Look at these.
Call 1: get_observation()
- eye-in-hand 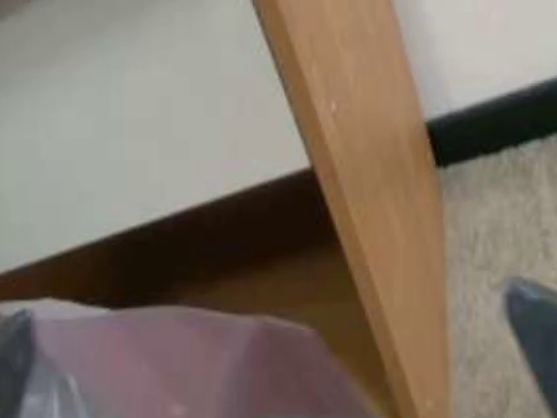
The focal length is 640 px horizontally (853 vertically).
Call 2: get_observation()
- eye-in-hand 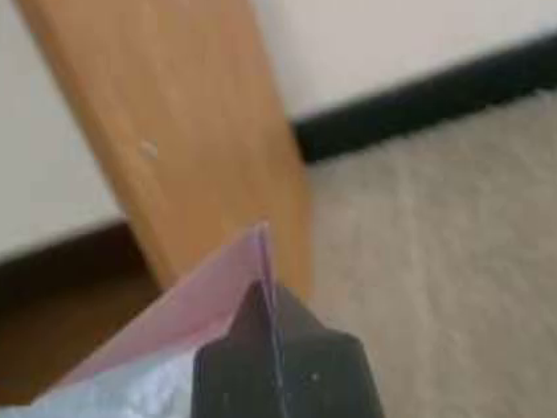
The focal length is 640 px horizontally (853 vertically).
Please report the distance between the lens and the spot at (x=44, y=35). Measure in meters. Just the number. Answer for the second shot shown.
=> 0.310
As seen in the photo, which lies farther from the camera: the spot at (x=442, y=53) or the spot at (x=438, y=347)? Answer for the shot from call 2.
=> spot at (x=442, y=53)
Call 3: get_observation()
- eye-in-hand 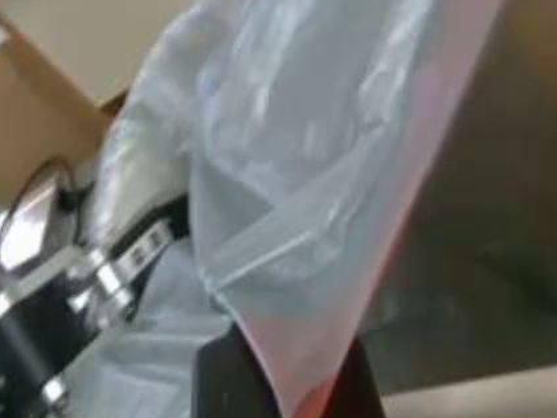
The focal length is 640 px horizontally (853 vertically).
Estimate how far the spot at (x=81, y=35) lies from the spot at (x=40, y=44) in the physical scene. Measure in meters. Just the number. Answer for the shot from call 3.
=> 0.040
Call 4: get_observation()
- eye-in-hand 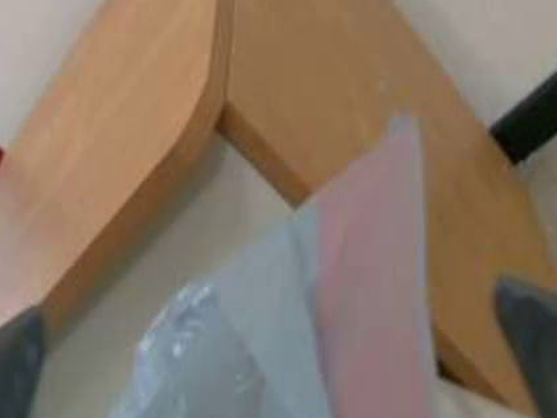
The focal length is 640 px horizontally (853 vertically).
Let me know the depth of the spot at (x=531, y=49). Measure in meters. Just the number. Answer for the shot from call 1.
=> 0.752
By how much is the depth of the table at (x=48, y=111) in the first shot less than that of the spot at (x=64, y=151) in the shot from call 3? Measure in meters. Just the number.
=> 0.798
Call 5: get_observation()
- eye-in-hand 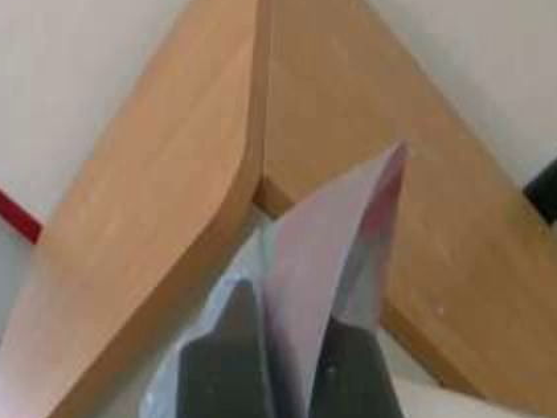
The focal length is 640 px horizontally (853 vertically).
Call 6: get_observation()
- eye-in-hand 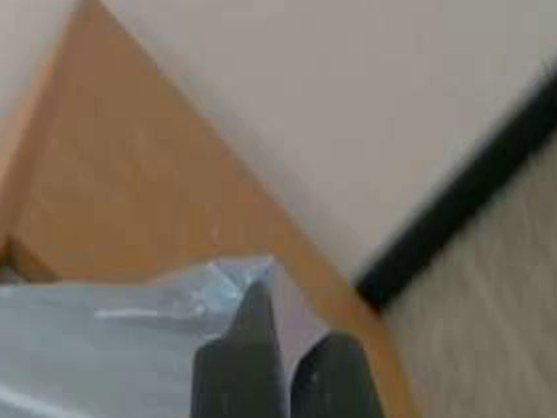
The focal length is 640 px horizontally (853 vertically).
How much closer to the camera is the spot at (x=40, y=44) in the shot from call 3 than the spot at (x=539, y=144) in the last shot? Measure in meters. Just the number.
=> 0.232
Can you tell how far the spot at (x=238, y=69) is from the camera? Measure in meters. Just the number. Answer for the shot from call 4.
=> 0.332
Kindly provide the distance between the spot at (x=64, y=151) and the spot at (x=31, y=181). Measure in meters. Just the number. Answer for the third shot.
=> 0.094
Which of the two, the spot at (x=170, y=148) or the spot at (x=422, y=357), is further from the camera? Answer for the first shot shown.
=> spot at (x=422, y=357)
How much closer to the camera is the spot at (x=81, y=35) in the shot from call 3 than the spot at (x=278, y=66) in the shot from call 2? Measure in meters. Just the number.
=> 0.227
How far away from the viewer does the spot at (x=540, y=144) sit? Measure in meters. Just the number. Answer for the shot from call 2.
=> 0.714
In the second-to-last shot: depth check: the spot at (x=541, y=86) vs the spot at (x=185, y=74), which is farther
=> spot at (x=541, y=86)
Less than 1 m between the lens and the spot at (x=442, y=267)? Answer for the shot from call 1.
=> Yes
